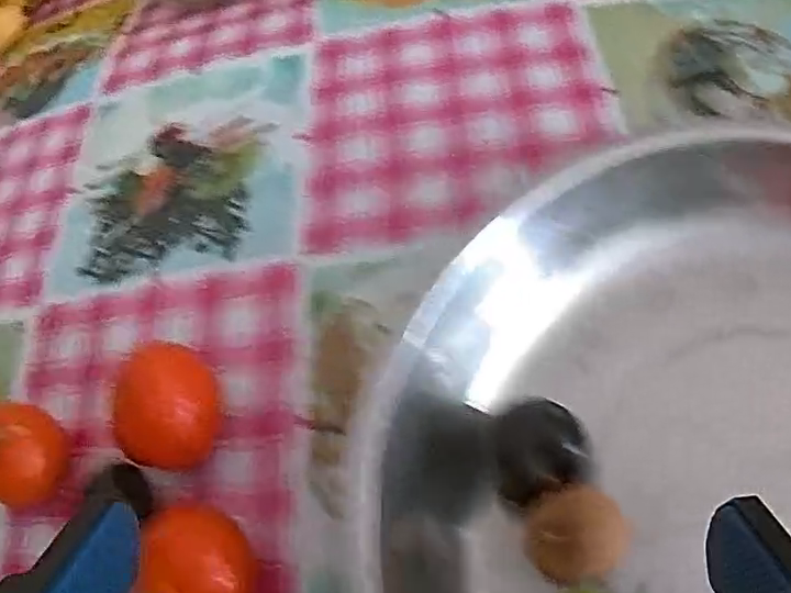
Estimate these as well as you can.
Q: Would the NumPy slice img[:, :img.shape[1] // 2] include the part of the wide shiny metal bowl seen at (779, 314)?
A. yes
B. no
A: B
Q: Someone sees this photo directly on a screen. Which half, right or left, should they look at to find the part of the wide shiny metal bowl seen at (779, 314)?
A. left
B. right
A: B
